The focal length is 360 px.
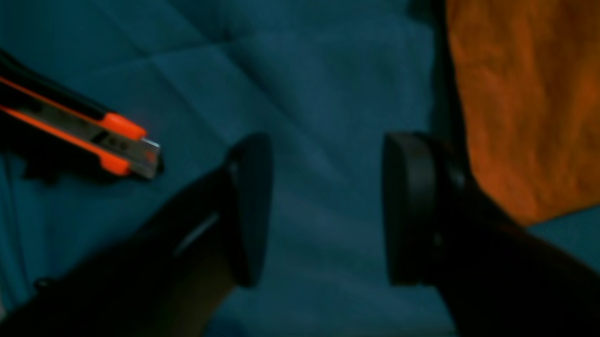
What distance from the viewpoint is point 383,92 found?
186 mm

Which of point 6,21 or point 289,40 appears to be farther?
point 6,21

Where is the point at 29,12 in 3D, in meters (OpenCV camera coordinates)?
(-0.160, -0.093, 0.236)

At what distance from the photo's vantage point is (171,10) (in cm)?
21.4

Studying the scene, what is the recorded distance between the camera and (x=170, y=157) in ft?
0.701

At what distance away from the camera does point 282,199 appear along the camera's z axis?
0.199 meters

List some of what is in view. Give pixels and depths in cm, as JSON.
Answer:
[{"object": "t-shirt", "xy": [568, 71], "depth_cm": 16.4}, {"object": "orange utility knife", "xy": [45, 113], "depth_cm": 21.7}]

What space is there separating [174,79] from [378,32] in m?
0.116

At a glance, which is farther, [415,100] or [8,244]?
[8,244]

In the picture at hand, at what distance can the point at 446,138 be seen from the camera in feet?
0.583

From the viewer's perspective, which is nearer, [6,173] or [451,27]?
[451,27]

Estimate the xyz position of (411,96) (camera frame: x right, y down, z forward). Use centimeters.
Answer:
(5.8, -3.8, 18.3)

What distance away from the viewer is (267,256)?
7.96 inches

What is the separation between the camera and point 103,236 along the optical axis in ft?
0.733

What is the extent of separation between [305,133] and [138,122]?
9.9 cm

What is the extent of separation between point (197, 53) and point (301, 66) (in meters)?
0.060

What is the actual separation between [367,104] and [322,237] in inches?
2.99

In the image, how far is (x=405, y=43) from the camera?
0.183 m
